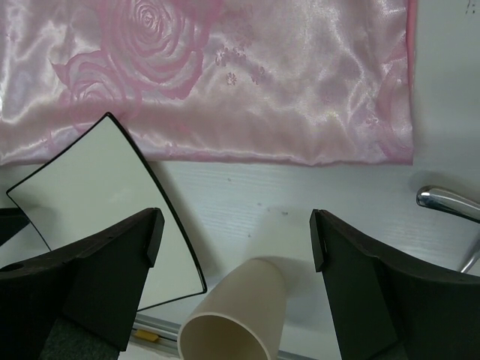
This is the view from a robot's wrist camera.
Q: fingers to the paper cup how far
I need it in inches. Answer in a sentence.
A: It's 3.7 in.
